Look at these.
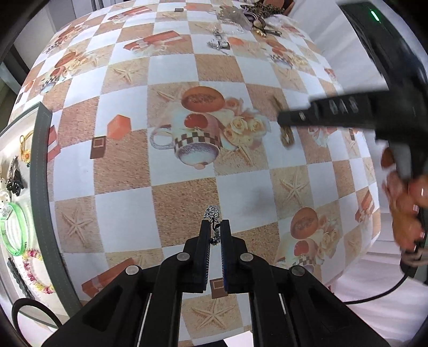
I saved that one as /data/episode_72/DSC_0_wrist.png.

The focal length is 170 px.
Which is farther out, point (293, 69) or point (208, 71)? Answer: Point (293, 69)
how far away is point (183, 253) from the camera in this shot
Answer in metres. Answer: Approximately 0.080 m
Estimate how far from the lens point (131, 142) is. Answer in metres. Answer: Approximately 0.156 m
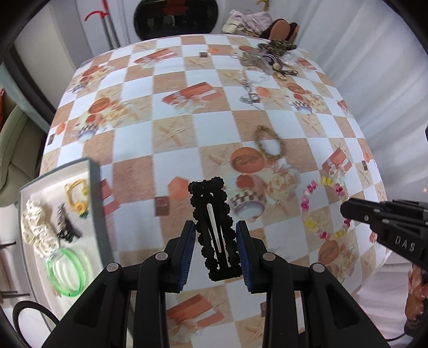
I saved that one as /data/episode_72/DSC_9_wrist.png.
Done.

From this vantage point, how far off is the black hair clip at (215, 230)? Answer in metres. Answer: Approximately 0.121 m
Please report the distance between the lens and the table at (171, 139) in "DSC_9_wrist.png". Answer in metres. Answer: Approximately 0.232 m
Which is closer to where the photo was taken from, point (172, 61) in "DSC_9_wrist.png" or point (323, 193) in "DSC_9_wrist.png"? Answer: Point (323, 193) in "DSC_9_wrist.png"
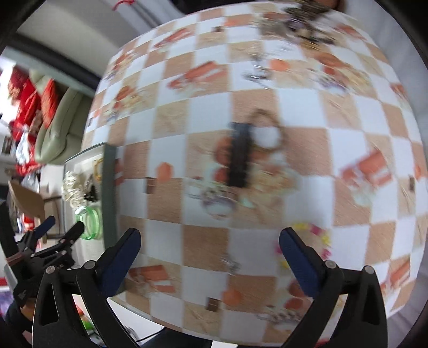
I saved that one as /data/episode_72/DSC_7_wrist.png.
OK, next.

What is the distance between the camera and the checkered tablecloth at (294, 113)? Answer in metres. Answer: Approximately 0.184 m
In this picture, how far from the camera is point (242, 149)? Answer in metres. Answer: Approximately 0.195 m
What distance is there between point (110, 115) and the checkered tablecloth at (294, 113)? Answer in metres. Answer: Approximately 0.366 m
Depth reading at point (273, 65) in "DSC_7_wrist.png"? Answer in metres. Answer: Approximately 0.197 m
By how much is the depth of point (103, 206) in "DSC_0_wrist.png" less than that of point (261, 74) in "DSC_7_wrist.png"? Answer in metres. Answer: 0.061 m
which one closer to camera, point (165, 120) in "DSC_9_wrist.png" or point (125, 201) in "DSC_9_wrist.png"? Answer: Point (125, 201) in "DSC_9_wrist.png"
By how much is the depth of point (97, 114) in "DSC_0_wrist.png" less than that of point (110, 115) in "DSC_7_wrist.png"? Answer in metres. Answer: 0.157 m
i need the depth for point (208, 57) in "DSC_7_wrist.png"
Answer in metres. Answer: Approximately 0.236 m
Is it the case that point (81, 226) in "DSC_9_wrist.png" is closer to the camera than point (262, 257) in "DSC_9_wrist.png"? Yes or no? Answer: No
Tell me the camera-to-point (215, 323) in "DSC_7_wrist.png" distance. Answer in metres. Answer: Approximately 0.185 m
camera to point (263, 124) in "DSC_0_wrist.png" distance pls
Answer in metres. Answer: Approximately 0.197 m
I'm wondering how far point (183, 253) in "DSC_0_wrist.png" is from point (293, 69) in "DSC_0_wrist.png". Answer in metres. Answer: Approximately 0.342 m
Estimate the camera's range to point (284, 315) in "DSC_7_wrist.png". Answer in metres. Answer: Approximately 0.156 m
